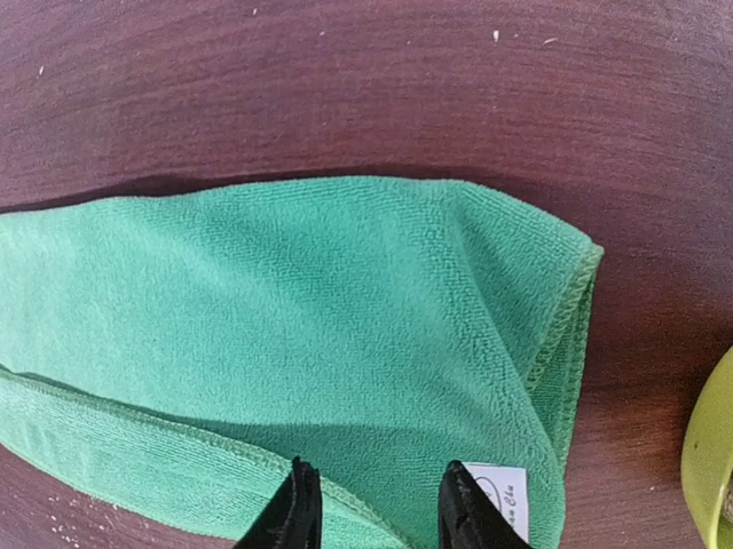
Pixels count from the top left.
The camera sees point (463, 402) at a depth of 0.120 m.
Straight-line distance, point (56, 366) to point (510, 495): 0.210 m.
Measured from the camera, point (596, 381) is 0.128 m away.
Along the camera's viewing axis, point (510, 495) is 0.103 m out.
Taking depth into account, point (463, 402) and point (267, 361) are 0.070 m apart.
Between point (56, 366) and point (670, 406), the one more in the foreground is point (670, 406).
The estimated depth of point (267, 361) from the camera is 0.134 m.
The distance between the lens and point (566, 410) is 0.124 m.
